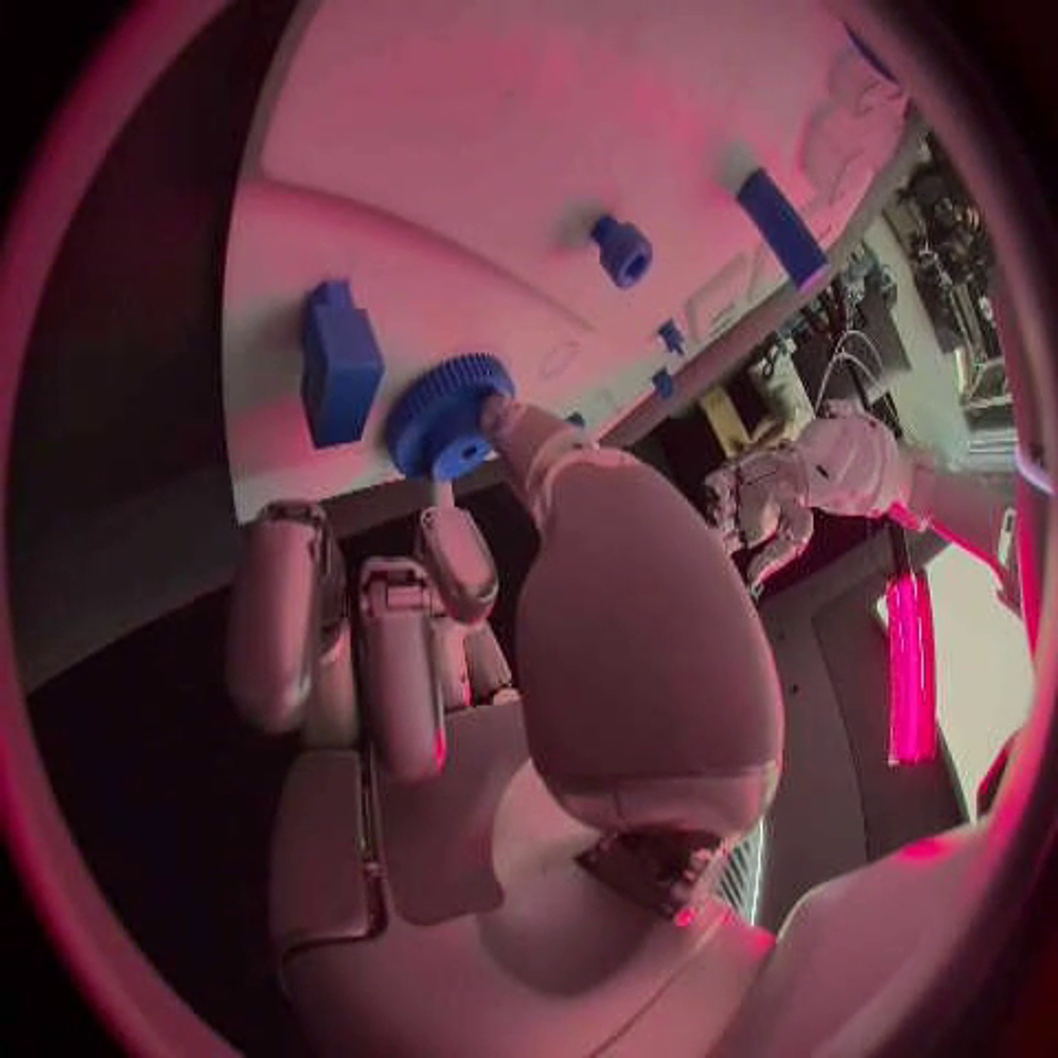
Prompt: pos of the blue toothed gear relative to cam, x right, y up, z forward, in millimeters
Response: (-34, 33, 115)

Prompt: What is the position of the blue knob expressed in the camera frame? Axes: x right, y up, z forward. Answer in millimeters.
Response: (28, 58, 63)

